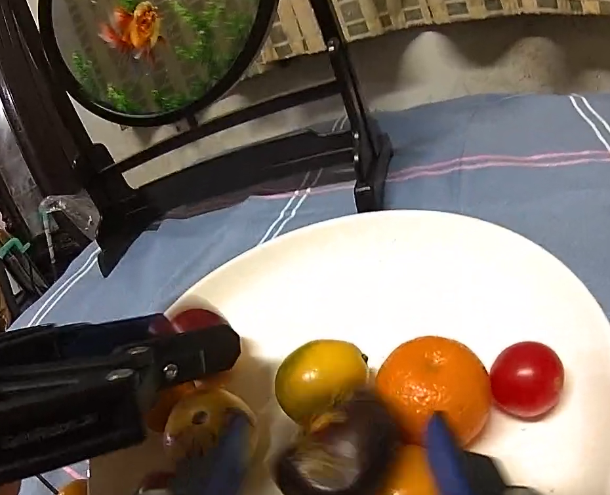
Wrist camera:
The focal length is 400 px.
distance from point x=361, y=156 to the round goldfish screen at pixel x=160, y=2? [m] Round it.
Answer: 0.26 metres
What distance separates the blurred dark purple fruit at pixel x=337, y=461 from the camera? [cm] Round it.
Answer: 9 centimetres
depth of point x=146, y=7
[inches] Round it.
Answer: 13 inches
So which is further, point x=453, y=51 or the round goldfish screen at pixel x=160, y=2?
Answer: point x=453, y=51
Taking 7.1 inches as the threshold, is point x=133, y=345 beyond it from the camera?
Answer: no
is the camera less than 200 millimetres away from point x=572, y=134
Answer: no
